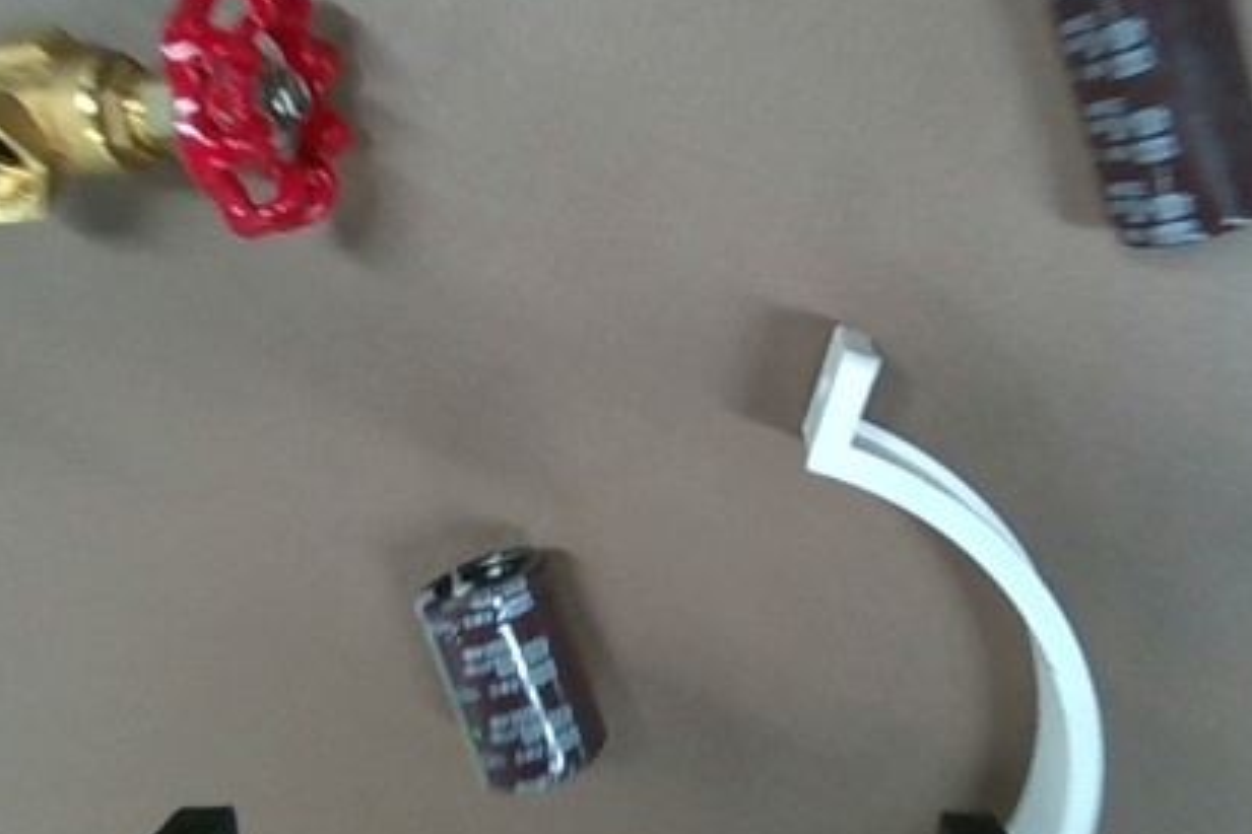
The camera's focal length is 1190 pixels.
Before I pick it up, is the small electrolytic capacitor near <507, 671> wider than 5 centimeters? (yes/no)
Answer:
No.
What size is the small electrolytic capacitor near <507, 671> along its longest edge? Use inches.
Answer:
The actual length of the small electrolytic capacitor near <507, 671> is close to 2.0 inches.
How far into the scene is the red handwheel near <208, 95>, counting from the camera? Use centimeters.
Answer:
From where the picture was taken, the red handwheel near <208, 95> is about 20.3 centimeters away.
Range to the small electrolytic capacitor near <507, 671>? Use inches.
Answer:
In camera coordinates, the small electrolytic capacitor near <507, 671> has a depth of 9.9 inches.
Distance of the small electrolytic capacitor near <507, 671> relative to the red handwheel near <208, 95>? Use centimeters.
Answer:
The Euclidean distance from the red handwheel near <208, 95> to the small electrolytic capacitor near <507, 671> measures 12.8 centimeters.
